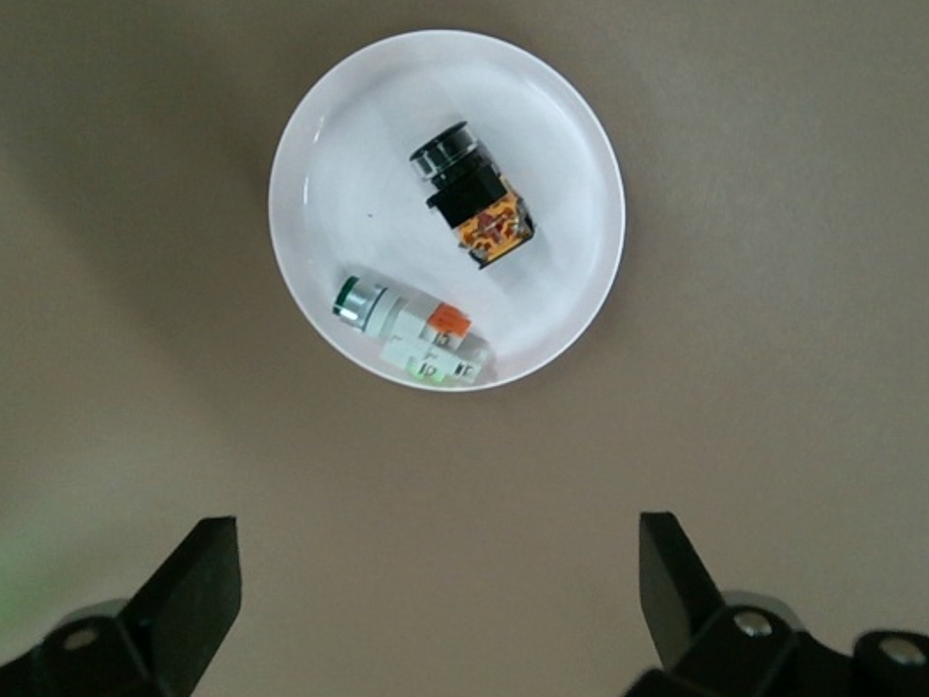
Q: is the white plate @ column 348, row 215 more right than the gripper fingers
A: no
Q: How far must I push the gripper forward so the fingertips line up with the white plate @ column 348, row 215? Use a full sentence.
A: Looking down the gripper's axis, the fingertips are behind the white plate @ column 348, row 215 by 22 centimeters.
